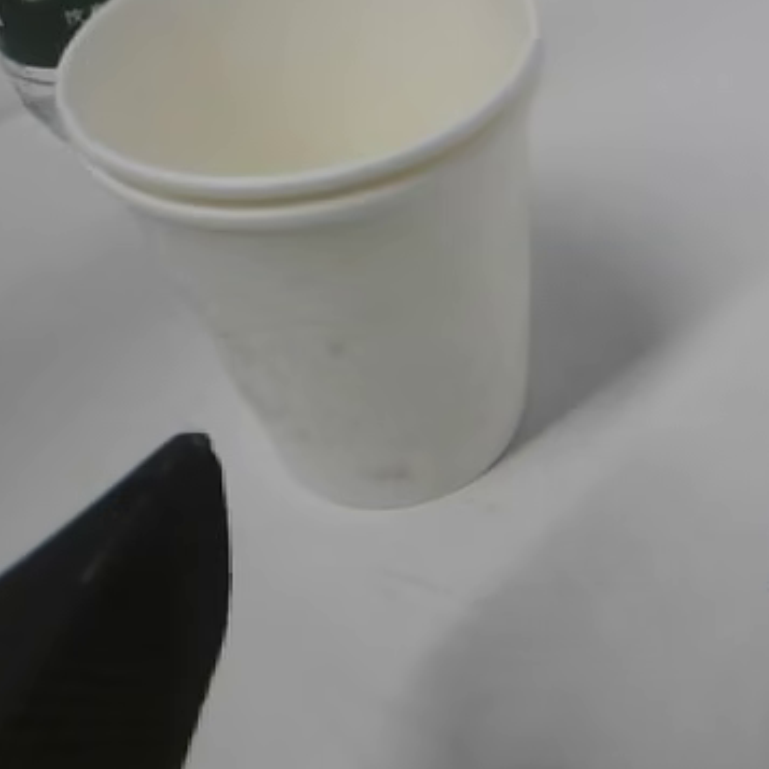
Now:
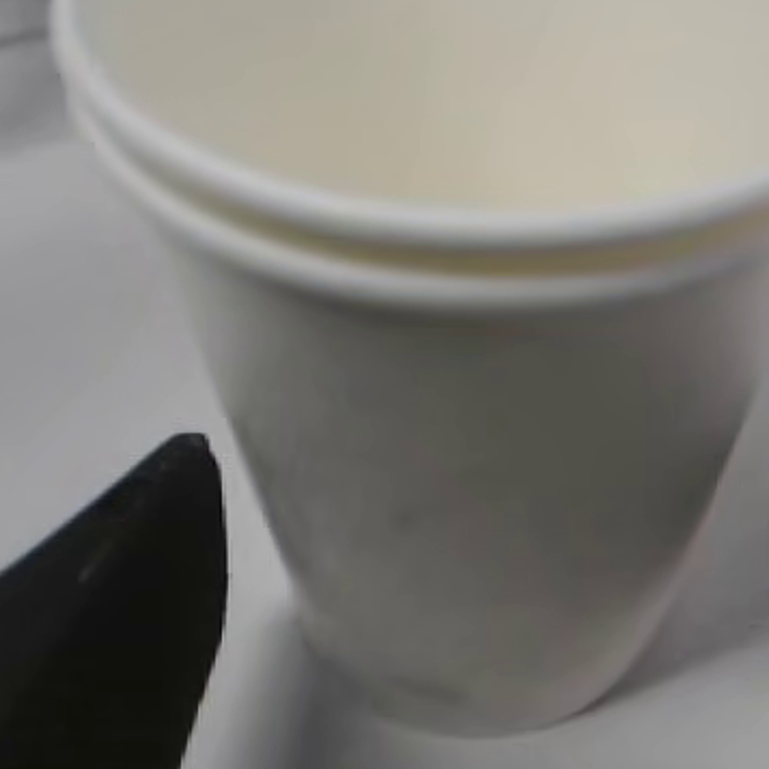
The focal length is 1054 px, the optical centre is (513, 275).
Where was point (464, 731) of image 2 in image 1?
[412, 497]
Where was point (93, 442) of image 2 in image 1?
[88, 404]
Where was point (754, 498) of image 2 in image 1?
[576, 309]
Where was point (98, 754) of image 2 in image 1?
on the gripper
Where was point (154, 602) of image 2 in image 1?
on the gripper
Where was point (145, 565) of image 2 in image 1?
on the gripper
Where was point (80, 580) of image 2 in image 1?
on the gripper
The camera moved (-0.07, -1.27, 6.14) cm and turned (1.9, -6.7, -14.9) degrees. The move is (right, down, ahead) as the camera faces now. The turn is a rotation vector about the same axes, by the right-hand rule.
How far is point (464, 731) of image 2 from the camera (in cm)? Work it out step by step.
Match in image 1: (412, 497)
Lens distortion: small
Without the rotation = (412, 497) rotated by (-1.9, 6.7, 14.9) degrees = (476, 514)
Shift in y = 514 − 731 = -217 px
Pixels from centre = 514 − 275 = 239 px
Depth = (focal length × move down − pixels from centre × move ahead) ÷ shift = (1054 × (-1.27) − 239 × 6.14) ÷ (-217) = (-1338.58 − 1467.46) ÷ (-217) = -2806.04 ÷ (-217) = 12.9 cm
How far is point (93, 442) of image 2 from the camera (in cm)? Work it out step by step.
Match in image 1: (88, 404)
Lens distortion: small
Without the rotation = (88, 404) rotated by (-1.9, 6.7, 14.9) degrees = (201, 339)
Shift in x = 201 − 93 = 108 px
Pixels from centre = 201 − 513 = -312 px
Depth = (focal length × move right − pixels from centre × move ahead) ÷ shift = (1054 × (-0.07) − (-312) × 6.14) ÷ 108 = (-73.78 − (-1915.68)) ÷ 108 = 1841.9 ÷ 108 = 17.1 cm
